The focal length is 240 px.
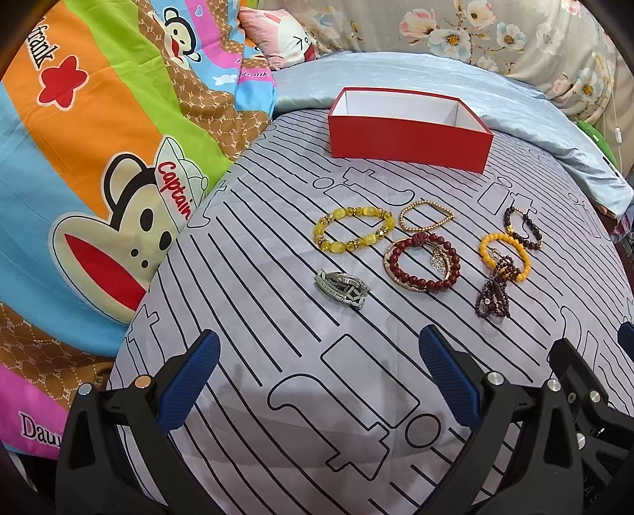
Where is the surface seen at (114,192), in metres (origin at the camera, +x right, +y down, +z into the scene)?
(-0.209, -0.067, 0.180)

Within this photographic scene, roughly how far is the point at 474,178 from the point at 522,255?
13.3cm

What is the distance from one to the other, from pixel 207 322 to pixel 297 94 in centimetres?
50.9

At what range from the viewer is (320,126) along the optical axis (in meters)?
0.402

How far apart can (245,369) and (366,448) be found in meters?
0.105

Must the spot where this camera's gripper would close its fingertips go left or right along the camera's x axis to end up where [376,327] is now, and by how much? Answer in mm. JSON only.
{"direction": "right", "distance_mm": 45}

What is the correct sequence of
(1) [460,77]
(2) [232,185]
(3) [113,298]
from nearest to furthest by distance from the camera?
1. (3) [113,298]
2. (2) [232,185]
3. (1) [460,77]

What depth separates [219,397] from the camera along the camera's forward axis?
0.150 metres

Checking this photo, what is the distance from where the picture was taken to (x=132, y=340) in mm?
179

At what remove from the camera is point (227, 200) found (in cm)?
28.6

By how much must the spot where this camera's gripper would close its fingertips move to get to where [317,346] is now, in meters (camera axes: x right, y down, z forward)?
(0.001, 0.032, 0.042)

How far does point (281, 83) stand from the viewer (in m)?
0.558

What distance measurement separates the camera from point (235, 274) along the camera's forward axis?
0.220m

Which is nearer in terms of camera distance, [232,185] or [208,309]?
[208,309]

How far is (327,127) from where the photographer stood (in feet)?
1.301

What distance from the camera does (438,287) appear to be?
0.181m

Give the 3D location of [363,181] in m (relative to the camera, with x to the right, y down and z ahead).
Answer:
(0.056, -0.093, 0.284)

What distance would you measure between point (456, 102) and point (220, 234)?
1.530ft

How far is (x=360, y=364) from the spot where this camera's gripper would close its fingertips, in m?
0.060

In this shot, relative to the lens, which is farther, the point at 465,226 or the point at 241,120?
the point at 241,120

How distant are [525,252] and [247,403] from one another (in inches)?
11.65

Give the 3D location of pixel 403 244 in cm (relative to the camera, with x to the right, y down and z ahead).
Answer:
(8.0, -1.2, 21.4)

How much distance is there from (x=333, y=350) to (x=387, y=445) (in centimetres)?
8.2

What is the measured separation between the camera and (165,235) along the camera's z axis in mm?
252

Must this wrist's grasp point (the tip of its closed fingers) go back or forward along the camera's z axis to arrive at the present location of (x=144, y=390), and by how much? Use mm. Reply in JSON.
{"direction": "back", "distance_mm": 74}

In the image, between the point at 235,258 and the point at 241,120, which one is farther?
the point at 241,120

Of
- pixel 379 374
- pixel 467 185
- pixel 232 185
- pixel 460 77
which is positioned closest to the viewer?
pixel 379 374
